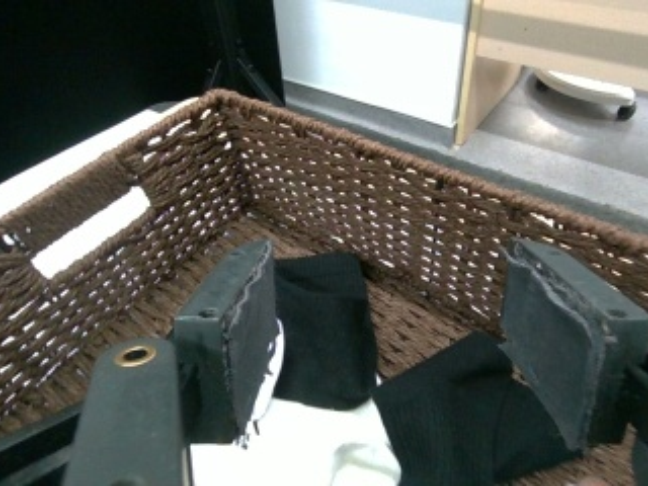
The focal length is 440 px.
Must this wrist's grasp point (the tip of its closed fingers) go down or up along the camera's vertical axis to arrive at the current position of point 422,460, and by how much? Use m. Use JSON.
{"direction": "down", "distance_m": 0.103}

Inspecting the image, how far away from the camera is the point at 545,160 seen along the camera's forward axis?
57.00 inches

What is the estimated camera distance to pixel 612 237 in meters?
0.204

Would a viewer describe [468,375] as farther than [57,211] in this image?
No

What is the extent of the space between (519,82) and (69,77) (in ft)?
5.500

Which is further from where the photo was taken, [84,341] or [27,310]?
[84,341]

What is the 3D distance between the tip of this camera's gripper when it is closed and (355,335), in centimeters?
15.1

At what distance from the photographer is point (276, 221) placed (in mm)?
400

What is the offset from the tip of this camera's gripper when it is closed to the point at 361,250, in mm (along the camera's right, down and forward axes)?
(14, -1, 241)

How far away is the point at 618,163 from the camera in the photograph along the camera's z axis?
1.401 meters

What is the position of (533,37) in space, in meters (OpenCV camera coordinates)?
(0.600, -0.589, 1.213)

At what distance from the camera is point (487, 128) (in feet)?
5.309

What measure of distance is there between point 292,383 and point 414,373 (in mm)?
78

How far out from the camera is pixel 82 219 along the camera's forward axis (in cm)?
28.2

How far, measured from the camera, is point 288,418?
0.268 metres

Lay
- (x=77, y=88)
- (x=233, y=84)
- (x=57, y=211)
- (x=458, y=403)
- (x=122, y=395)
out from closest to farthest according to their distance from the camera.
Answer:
(x=122, y=395)
(x=458, y=403)
(x=57, y=211)
(x=77, y=88)
(x=233, y=84)

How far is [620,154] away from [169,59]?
1549mm

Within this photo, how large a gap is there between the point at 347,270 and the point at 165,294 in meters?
0.146

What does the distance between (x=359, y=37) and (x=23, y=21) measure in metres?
0.934

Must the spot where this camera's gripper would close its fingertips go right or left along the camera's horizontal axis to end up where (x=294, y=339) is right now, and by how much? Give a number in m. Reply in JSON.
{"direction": "left", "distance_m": 0.034}

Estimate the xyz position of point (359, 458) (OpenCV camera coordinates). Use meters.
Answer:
(0.019, 0.115, 0.233)

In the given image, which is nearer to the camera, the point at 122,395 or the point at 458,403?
the point at 122,395

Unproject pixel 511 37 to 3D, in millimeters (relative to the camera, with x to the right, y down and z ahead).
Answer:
(549, -602, 1247)

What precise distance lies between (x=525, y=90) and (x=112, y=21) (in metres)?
1.539

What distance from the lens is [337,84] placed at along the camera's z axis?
163.7cm

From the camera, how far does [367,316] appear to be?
0.286 m

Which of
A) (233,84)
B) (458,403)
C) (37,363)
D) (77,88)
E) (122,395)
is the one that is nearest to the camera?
(122,395)
